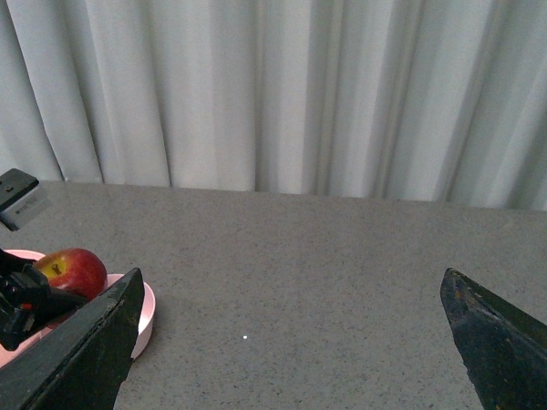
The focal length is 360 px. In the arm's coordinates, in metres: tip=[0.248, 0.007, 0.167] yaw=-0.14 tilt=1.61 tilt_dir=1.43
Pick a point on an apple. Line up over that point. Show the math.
Apple: pixel (76, 271)
Where the gripper would land: below the image
Offset right in the image ≈ -0.194 m
Offset up in the image ≈ 0.207 m
Image right, in the arm's axes = (cos(yaw), sin(yaw)) = (cos(-0.14), sin(-0.14)) = (0.990, -0.140)
Image up, in the arm's axes = (-sin(yaw), cos(yaw)) = (0.140, 0.990)
Move = offset right * image right + offset up * image up = -0.194 * (0.990, -0.140) + 0.207 * (0.140, 0.990) = (-0.163, 0.232) m
Goal = tip + move = (0.248, 0.007) + (-0.163, 0.232) = (0.085, 0.239) m
Length of the move = sqrt((-0.163)^2 + 0.232^2) = 0.284 m
Already lined up (within 0.02 m)? 0.284 >= 0.02, so no
